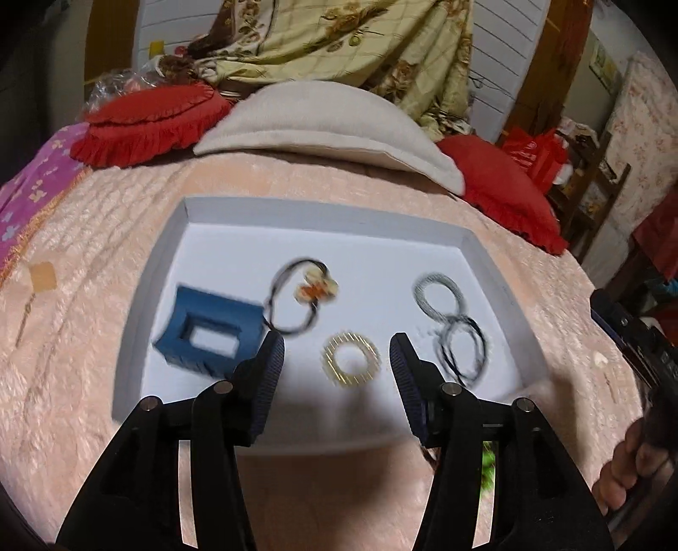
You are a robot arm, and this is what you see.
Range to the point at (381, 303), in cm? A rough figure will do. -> 23 cm
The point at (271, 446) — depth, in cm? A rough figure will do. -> 13 cm
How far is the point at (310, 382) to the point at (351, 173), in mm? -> 320 mm
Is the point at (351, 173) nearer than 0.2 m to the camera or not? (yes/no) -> No
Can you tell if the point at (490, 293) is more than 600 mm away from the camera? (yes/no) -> No
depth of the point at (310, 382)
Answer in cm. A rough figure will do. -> 17 cm
